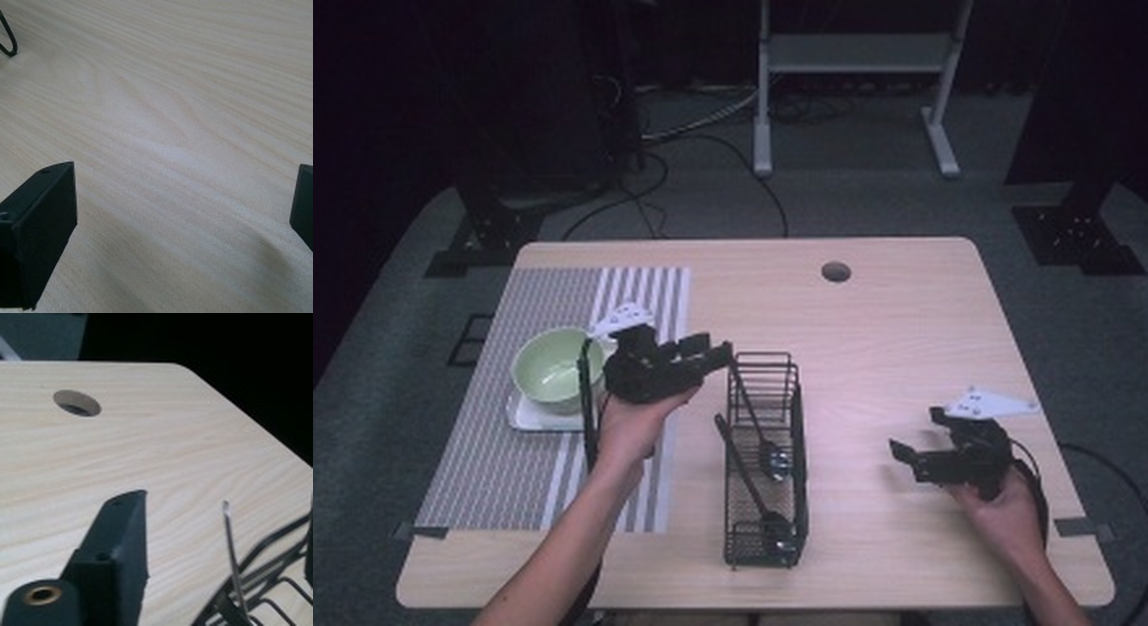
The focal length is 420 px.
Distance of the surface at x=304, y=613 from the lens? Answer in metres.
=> 0.31 m
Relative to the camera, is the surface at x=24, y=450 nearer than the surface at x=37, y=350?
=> yes
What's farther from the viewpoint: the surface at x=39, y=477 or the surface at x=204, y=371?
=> the surface at x=204, y=371
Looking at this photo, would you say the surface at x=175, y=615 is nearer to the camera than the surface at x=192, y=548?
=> yes
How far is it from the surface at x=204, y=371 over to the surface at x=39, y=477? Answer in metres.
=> 1.38 m
